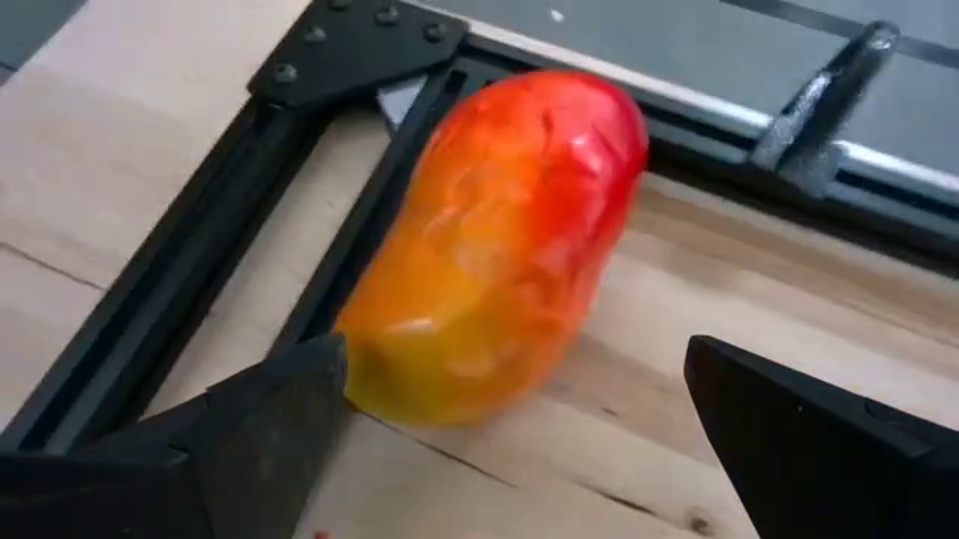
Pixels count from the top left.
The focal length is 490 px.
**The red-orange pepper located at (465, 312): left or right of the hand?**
left

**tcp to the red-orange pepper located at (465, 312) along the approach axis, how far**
9 millimeters

